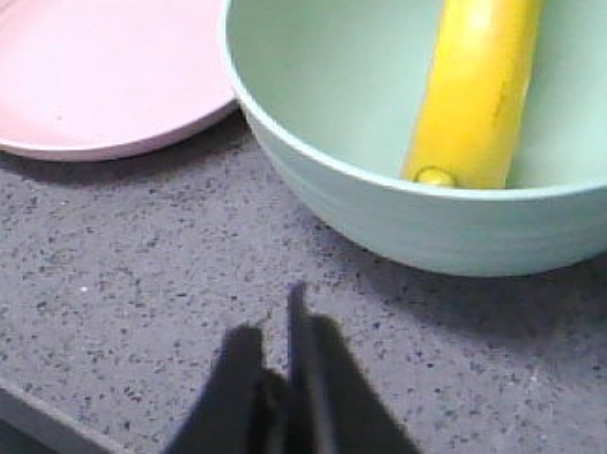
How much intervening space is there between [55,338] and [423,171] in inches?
6.36

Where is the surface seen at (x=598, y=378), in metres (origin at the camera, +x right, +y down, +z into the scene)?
(0.106, 0.054, 0.345)

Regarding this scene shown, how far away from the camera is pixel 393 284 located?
1.242ft

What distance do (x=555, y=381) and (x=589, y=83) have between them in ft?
0.461

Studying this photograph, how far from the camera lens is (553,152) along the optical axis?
1.326 ft

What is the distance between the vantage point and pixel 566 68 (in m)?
0.418

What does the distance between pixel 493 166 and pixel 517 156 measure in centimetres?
6.1

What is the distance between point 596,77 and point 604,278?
9.4 centimetres

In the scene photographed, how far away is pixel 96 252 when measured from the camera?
40.2cm

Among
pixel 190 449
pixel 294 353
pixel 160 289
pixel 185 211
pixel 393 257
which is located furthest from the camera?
pixel 185 211

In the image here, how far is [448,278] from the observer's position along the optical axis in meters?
0.378

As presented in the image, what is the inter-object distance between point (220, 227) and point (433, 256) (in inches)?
4.75

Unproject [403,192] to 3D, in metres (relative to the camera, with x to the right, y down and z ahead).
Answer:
(0.030, -0.011, 0.281)

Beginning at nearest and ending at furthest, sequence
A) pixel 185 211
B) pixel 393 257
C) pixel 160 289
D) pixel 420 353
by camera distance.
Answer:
pixel 393 257, pixel 420 353, pixel 160 289, pixel 185 211

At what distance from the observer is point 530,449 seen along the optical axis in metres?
0.330

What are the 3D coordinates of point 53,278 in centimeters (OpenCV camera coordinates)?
(-10.7, 2.2, 39.5)

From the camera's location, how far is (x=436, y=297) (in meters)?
0.373

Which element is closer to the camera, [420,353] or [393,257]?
[393,257]

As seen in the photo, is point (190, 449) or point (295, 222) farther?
point (295, 222)

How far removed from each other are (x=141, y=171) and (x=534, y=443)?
0.210 meters

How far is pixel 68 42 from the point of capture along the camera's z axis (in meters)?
0.496

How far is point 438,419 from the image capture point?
0.339 m

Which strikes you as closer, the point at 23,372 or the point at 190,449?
the point at 190,449
